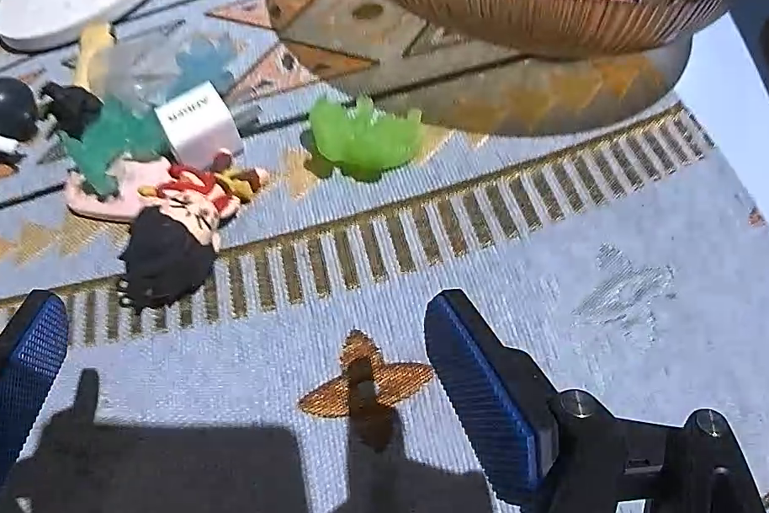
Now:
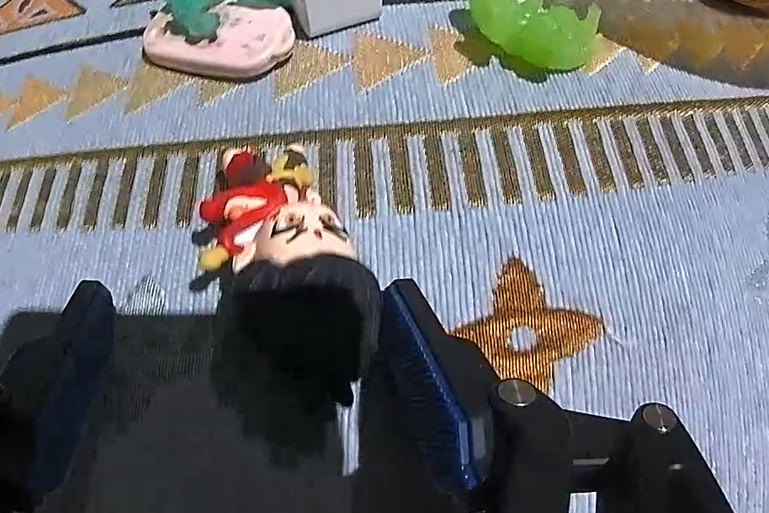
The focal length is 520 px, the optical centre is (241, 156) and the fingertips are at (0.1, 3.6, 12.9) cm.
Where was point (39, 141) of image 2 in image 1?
out of view
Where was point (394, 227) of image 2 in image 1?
[262, 323]
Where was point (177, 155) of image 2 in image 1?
[102, 287]
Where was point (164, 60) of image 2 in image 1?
[83, 212]
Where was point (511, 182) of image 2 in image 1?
[350, 272]
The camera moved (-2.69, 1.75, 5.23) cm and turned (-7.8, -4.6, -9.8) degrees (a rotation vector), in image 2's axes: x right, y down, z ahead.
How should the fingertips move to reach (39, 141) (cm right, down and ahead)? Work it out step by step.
In image 1: out of view, so can't triangulate
Depth ~ 18.2 cm
Right of the camera ~ -7.5 cm
Down from the camera ~ -0.5 cm
From the fingertips = (right, down, depth) - fingertips = (-7.5, -0.5, 18.2) - (0.1, 3.6, 12.9) = (-7.6, -4.1, 5.3) cm
Would the fingertips close on that exact spot? no
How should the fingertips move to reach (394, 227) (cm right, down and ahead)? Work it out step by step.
In image 1: (262, 323)
Lens distortion: small
Corrected for the turn = (262, 323) rotated by (7.8, 4.6, 9.8) degrees = (280, 253)
Shift in x = 280 - 394 = -114 px
Pixels from centre = 280 - 241 = 39 px
Depth = (focal length * move right - pixels from centre * move ahead) / shift = (520 * (-2.69) - 39 * 5.23) / (-114) = (-1398.8 - 203.97) / (-114) = -1602.77 / (-114) = 14.1 cm
Right of the camera ~ 4.3 cm
Down from the camera ~ 2.0 cm
From the fingertips = (right, down, depth) - fingertips = (4.3, 2.0, 14.1) - (0.1, 3.6, 12.9) = (4.2, -1.6, 1.2) cm
Would the fingertips close on that exact spot? maybe
